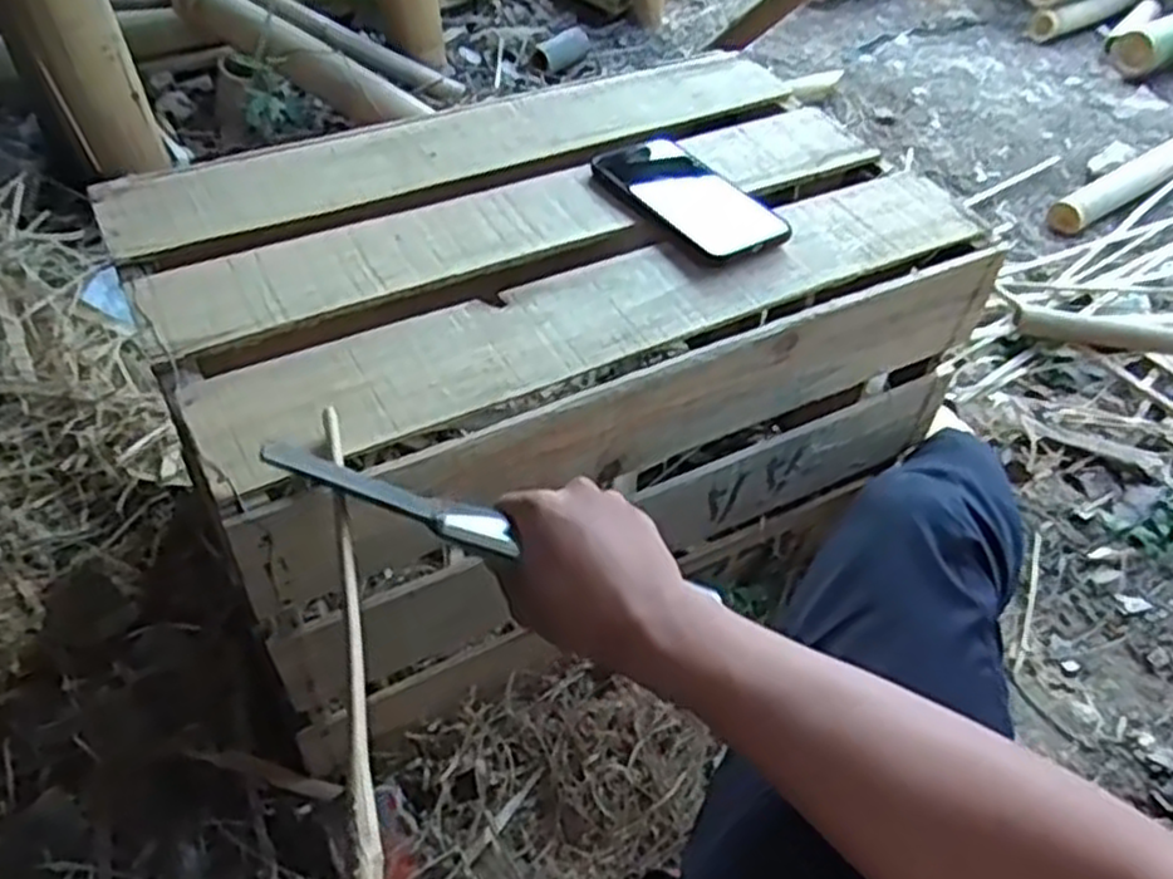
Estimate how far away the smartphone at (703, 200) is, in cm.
69.9
